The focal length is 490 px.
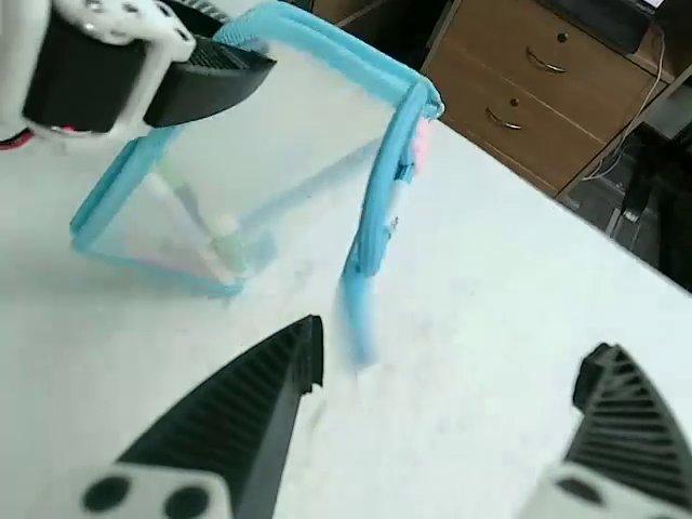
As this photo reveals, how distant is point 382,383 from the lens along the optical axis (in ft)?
1.428

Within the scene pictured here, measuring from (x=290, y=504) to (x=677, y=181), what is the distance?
2960 millimetres

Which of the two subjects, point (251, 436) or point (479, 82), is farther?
point (479, 82)

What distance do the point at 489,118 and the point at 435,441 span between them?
4.858ft

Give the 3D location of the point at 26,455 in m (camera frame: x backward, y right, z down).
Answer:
(-0.335, -0.227, 0.135)

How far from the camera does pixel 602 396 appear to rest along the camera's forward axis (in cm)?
10.4

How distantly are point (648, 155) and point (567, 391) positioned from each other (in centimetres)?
263.1

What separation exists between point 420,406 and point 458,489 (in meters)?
0.072

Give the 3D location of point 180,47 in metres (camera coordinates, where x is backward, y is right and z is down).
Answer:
(-0.200, -0.072, -0.087)

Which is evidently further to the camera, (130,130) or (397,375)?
(397,375)

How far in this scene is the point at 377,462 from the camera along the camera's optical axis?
1.298 ft

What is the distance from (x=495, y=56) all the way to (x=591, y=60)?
0.284m

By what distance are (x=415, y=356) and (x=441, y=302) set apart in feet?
0.241

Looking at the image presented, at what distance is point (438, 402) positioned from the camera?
440 mm

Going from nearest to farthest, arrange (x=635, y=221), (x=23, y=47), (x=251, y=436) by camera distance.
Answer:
(x=251, y=436), (x=23, y=47), (x=635, y=221)

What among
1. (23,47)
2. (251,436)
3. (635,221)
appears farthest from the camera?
(635,221)

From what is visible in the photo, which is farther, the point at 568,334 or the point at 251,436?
the point at 568,334

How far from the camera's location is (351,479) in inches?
15.08

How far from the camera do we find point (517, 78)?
5.079ft

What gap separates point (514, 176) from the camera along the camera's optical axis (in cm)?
66.0

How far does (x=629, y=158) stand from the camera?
263.5 cm

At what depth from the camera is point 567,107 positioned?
1517 mm

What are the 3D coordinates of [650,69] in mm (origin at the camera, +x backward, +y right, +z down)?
(-1324, 797, -516)
